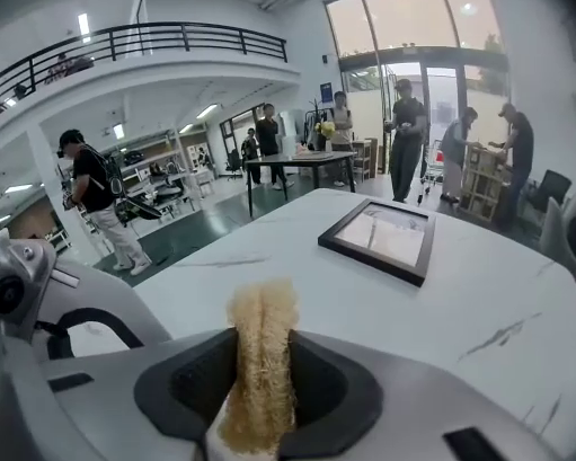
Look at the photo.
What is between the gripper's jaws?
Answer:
A tan, fibrous loofah-like piece
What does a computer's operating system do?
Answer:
It manages the computer's hardware and lets other programs run on it.
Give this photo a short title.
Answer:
Gripper at a marbled table indoors
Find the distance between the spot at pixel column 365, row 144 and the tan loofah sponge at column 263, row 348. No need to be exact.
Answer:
Looks like 3.9 m.
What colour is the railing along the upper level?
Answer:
The railing is black.
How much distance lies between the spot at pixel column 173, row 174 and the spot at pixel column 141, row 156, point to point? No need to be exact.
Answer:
Straight line: 0.7 m.
